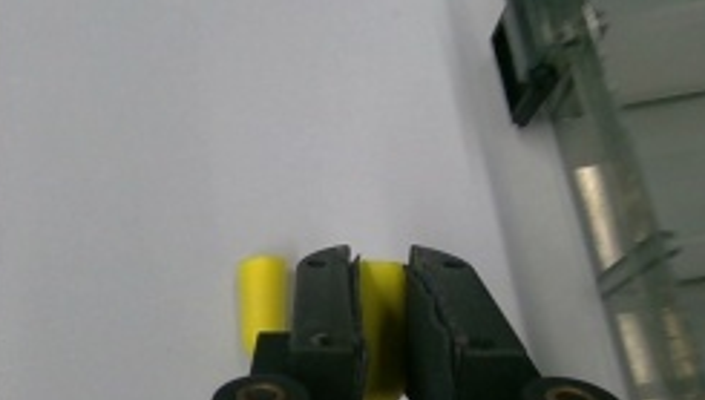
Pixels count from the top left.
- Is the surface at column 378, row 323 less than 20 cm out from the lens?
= yes
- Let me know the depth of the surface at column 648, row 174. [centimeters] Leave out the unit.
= 16.6
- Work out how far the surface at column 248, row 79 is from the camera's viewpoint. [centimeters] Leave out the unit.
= 18.5
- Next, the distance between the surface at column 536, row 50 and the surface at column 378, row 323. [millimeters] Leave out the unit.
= 87
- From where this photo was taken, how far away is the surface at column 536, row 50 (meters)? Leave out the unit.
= 0.148
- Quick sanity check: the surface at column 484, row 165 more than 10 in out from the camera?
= no
